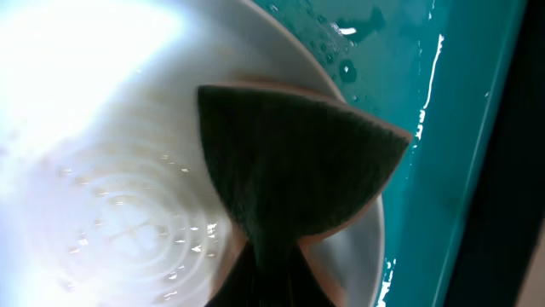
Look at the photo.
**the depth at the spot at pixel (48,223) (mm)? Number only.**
110

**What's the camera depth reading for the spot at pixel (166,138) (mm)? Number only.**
102

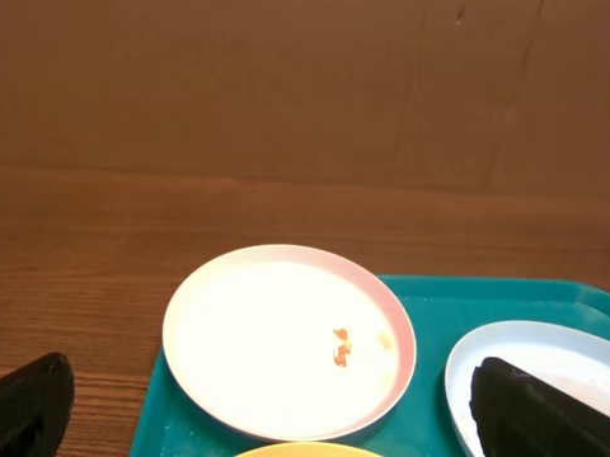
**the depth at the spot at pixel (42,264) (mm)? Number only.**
388

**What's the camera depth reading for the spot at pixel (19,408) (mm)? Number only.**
71

